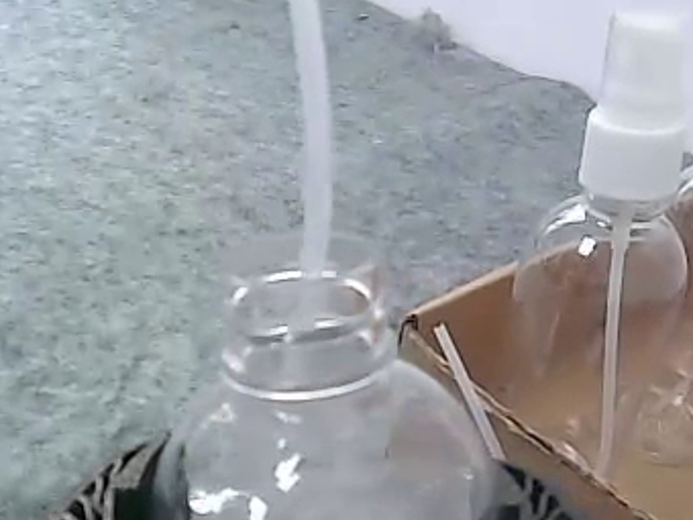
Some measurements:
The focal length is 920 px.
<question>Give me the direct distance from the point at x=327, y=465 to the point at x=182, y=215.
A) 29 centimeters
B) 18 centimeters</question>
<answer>A</answer>
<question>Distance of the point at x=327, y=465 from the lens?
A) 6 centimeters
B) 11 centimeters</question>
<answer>B</answer>
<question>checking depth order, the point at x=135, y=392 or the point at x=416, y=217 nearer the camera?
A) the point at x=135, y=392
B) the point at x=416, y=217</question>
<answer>A</answer>
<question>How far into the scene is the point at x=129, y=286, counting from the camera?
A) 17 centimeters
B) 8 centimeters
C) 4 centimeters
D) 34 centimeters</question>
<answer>D</answer>
